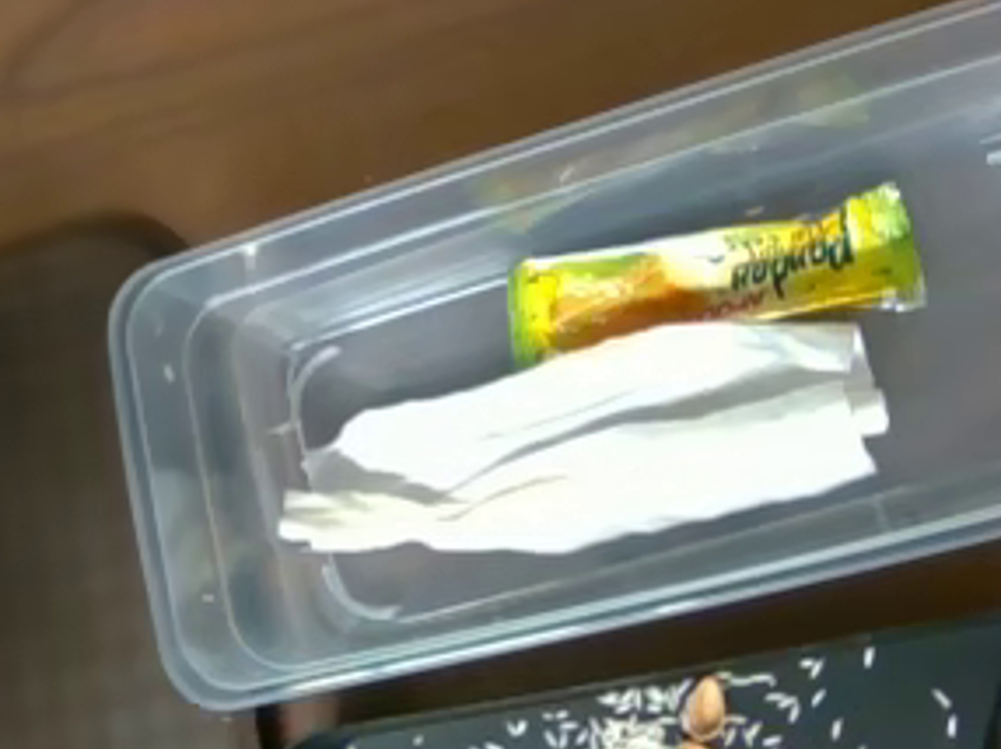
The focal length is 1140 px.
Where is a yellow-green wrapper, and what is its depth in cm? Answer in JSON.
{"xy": [824, 260], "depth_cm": 36.4}
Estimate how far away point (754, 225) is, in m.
0.371
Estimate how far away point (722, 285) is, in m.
0.367
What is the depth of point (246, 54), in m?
0.462
